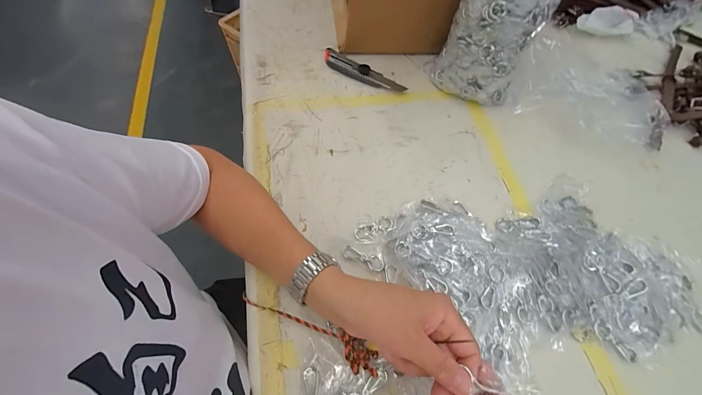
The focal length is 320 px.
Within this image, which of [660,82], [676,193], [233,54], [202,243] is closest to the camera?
[676,193]

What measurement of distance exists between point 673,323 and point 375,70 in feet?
1.850

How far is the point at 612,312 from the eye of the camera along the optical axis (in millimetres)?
392

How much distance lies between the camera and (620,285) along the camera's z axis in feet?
1.312

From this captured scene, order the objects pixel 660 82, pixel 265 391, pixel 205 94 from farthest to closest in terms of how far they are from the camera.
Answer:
pixel 205 94 > pixel 660 82 > pixel 265 391

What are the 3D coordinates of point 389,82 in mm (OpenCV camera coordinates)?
(69, -209, 579)

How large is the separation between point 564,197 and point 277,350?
460 millimetres

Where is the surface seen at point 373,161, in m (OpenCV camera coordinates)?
(0.035, -0.057, 0.501)

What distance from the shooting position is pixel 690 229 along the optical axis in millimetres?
483

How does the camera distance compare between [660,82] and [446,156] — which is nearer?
[446,156]

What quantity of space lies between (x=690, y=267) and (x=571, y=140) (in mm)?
234

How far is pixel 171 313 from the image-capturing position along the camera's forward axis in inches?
9.70

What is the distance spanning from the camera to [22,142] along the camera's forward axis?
17.9 cm

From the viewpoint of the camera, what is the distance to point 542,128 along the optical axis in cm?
54.4

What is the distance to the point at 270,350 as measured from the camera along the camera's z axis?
14.04 inches

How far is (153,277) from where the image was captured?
24.9 cm

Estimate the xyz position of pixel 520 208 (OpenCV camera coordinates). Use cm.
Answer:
(25.3, 1.6, 47.4)

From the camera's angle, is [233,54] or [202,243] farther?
[233,54]

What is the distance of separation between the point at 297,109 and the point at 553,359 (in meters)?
0.502

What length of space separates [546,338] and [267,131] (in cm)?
48.1

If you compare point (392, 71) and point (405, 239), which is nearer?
point (405, 239)

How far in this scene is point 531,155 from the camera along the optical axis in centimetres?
53.3

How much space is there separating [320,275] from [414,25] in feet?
1.690
